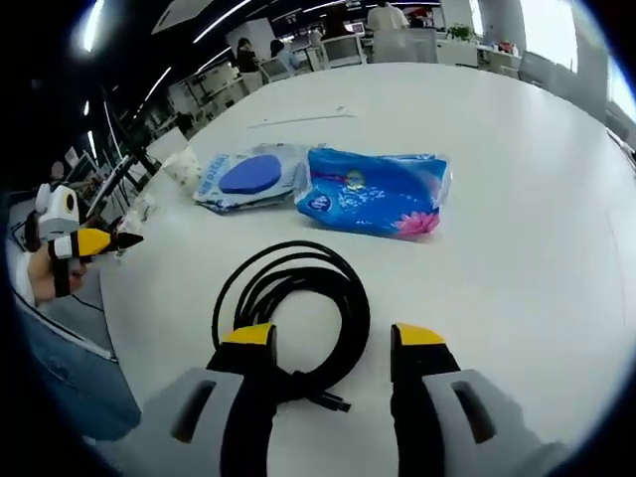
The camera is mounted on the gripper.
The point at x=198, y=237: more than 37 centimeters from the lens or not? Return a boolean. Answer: False
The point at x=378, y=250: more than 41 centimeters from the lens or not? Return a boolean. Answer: False
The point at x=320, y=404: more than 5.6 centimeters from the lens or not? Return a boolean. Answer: True
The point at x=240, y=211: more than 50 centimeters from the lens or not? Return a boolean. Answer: False
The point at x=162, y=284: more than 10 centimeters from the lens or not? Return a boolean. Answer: True
